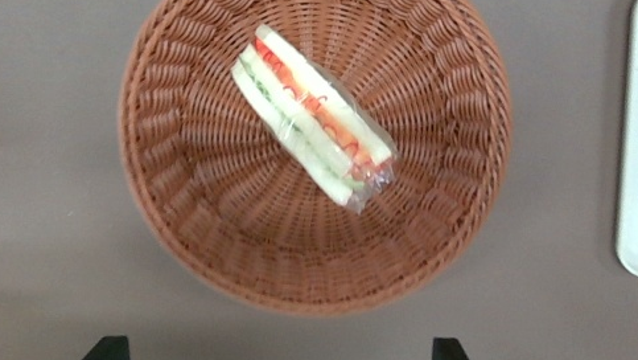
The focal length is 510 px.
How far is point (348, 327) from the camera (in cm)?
48.9
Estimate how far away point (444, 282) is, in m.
0.476
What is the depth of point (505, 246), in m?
0.467
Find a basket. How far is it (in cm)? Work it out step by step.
Pixel: (367, 11)
Endpoints: (119, 121), (510, 121)
Size in the image = 510 - 119 = 391 px
Real size ~ 28.7 cm
Distance from the camera = focal length * real size / size in the image = 510 * 28.7 / 391 = 37.4 cm
